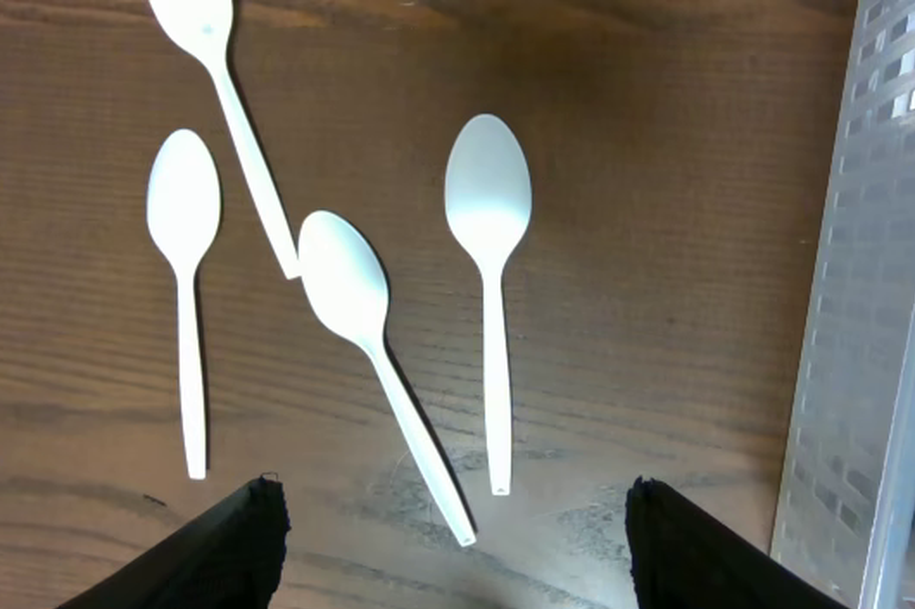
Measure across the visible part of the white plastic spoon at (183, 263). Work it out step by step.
True size ≈ 14.9 cm
Opposite edges: (183, 130), (183, 437)
Size in pixels = 437 - 130 = 307 px
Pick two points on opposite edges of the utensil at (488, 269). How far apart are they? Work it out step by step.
True size ≈ 14.7 cm
Opposite edges: (488, 114), (488, 445)
Size in pixels = 445 - 114 = 331 px
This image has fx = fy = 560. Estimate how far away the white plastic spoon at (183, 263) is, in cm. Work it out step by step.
Depth = focal length · true size / size in pixels = 560 · 14.9 / 307 = 27.2 cm
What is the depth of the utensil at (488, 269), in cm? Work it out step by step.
Depth = focal length · true size / size in pixels = 560 · 14.7 / 331 = 24.9 cm
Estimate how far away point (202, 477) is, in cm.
28.0
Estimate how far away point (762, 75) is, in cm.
22.5
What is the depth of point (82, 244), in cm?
27.6
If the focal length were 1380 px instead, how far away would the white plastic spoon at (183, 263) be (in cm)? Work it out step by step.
Depth = focal length · true size / size in pixels = 1380 · 14.9 / 307 = 67.0 cm
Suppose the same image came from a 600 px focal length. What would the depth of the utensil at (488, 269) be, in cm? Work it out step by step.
Depth = focal length · true size / size in pixels = 600 · 14.7 / 331 = 26.6 cm
